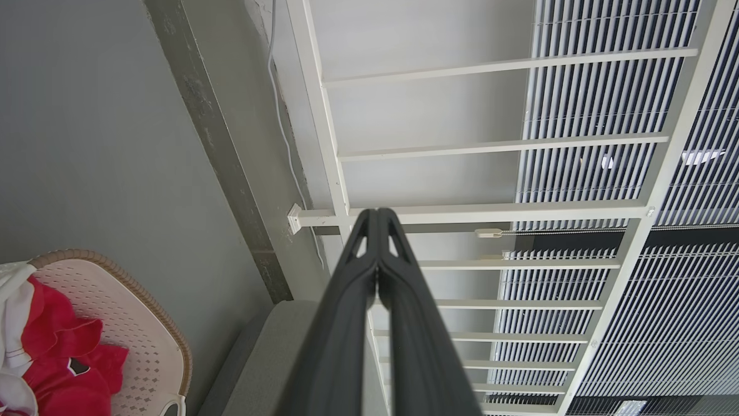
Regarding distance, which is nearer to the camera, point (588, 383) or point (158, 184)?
point (158, 184)

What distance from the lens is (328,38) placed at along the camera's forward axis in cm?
84.7

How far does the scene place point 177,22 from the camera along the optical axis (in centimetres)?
52.0

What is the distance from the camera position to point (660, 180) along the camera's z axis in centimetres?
70.8

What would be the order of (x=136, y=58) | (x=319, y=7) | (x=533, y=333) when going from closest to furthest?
(x=136, y=58)
(x=319, y=7)
(x=533, y=333)

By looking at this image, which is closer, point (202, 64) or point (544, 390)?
point (202, 64)

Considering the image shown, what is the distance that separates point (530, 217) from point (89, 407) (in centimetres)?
93.7

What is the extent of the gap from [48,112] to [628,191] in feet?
4.005

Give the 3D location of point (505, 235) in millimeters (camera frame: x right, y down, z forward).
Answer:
(429, 85, 966)

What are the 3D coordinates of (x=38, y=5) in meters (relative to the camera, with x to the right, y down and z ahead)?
(-0.429, -0.262, 0.349)

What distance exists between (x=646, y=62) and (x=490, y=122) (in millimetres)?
385

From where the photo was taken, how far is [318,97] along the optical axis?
69.9 cm

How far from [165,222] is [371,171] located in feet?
2.209

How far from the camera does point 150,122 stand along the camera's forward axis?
527 millimetres

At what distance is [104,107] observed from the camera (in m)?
0.443

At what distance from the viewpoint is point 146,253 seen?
0.512 metres

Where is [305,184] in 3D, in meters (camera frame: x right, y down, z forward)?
(-0.222, -0.082, 1.046)

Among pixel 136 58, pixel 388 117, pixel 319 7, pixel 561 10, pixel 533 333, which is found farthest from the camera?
pixel 533 333

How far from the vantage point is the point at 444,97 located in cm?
91.2

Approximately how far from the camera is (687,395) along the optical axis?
133.5 cm

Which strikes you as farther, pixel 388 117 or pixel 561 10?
pixel 388 117

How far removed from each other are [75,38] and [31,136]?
161 millimetres

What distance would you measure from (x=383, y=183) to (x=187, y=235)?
67.0 centimetres
